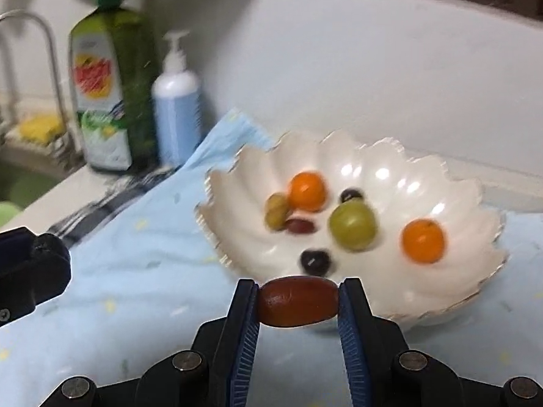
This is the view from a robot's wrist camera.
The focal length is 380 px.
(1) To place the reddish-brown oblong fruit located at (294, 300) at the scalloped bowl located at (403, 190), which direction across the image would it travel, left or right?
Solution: right
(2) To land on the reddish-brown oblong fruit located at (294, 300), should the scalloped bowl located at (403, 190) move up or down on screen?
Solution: down
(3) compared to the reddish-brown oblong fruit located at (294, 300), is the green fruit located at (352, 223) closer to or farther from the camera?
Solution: farther
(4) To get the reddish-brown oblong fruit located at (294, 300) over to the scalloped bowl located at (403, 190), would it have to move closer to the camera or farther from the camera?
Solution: farther
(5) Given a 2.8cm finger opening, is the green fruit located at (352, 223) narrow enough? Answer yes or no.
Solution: no
